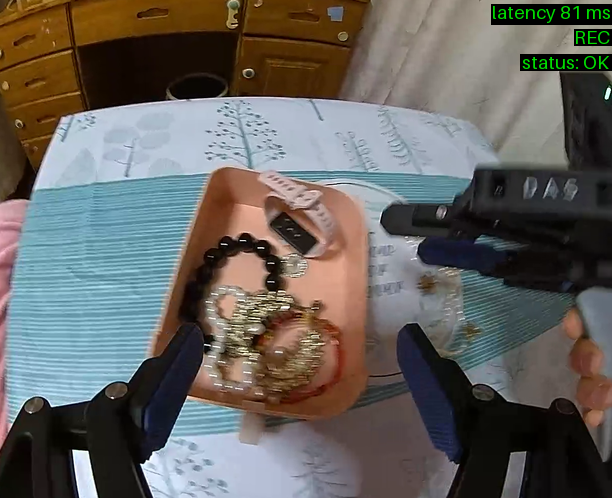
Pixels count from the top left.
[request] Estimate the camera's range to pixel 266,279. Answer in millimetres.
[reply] 236 mm
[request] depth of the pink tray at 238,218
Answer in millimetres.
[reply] 269 mm
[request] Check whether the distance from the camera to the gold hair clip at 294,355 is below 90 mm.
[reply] No
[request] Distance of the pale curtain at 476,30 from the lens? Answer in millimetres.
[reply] 437 mm
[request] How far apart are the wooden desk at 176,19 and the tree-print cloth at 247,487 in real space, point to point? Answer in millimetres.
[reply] 940 mm
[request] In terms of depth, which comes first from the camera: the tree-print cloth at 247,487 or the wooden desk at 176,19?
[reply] The tree-print cloth
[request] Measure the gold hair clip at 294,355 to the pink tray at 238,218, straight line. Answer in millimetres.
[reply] 127 mm
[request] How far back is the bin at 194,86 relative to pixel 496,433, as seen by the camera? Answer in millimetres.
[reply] 1004 mm
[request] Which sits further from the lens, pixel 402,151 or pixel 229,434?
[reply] Pixel 402,151
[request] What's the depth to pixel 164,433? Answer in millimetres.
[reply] 71 mm
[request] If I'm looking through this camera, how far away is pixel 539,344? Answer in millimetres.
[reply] 279 mm
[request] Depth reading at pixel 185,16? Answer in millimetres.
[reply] 612 mm
